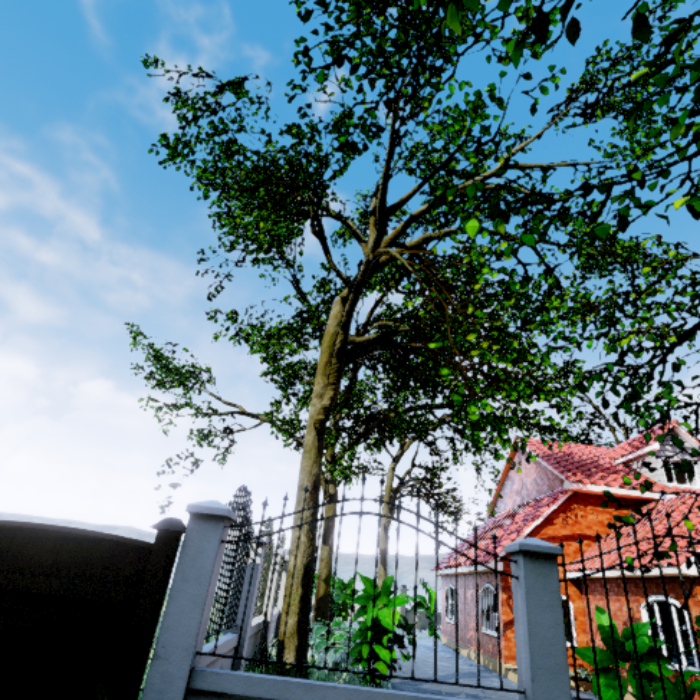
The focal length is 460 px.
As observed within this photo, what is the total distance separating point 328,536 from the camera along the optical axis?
63.2 feet

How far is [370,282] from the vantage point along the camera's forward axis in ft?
58.3

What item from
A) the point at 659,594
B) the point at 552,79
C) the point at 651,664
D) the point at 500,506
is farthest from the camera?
the point at 500,506

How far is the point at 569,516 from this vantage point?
18.2 meters

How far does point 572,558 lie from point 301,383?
13514 mm

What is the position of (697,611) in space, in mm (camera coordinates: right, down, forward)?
(8545, 6348, 11663)

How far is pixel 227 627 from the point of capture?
21.6 ft

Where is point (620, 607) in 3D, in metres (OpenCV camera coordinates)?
(8.39, 7.88, 14.76)

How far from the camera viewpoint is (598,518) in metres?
18.2

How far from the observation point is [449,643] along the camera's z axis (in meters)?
23.2

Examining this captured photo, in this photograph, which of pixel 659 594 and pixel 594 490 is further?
pixel 594 490

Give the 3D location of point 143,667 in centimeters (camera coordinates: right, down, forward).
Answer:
(-182, 277, 430)

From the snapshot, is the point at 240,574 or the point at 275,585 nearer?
the point at 240,574

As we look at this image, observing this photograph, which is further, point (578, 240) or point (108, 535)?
point (108, 535)

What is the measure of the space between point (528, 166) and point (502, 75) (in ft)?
23.9

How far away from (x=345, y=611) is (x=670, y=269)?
20548 millimetres

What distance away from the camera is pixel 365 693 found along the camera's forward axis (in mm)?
4253

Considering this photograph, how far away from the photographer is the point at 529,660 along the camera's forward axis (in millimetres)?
4316

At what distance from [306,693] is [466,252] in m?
14.2

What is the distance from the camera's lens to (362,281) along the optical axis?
32.0 feet

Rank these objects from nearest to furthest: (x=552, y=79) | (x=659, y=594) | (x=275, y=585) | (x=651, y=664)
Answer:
(x=552, y=79)
(x=651, y=664)
(x=275, y=585)
(x=659, y=594)

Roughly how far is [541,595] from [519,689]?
2.75 ft

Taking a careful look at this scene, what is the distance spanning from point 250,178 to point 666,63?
40.0ft
